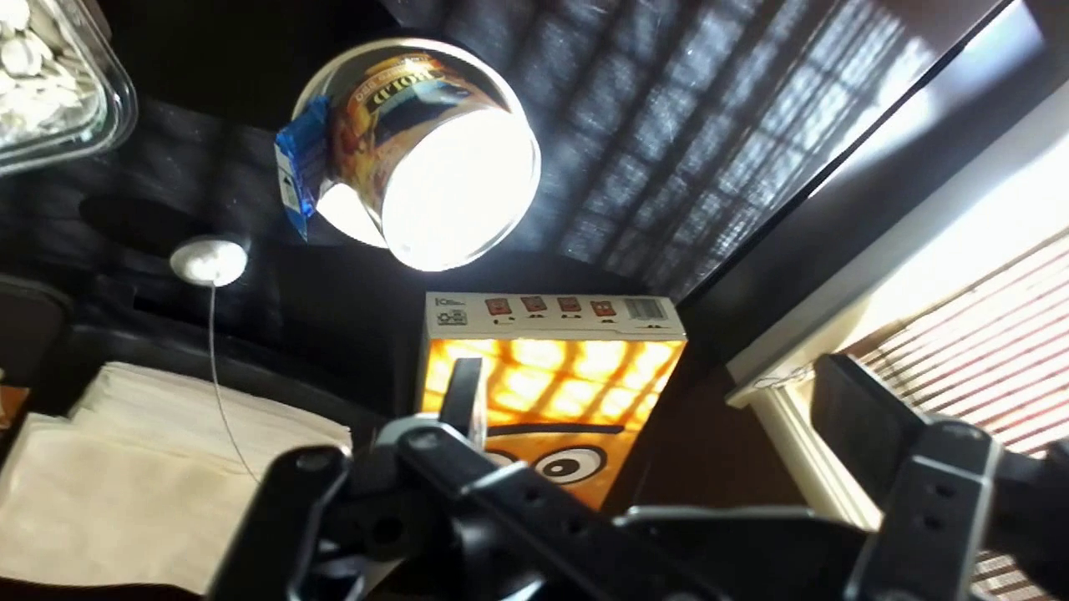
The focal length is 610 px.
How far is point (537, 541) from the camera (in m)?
0.082
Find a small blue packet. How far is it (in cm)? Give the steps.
Position in the image: (302, 159)
Edges: (278, 167), (325, 168)
Size in the image = √((325 − 278)² + (168 − 167)²) = 47 px
True size ≈ 2.0 cm
Distance = focal length × true size ÷ size in the image = 610 × 2.0 ÷ 47 = 26.0 cm
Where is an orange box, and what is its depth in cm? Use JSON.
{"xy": [552, 376], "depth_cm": 46.0}
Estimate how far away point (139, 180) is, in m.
0.346
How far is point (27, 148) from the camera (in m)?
0.259
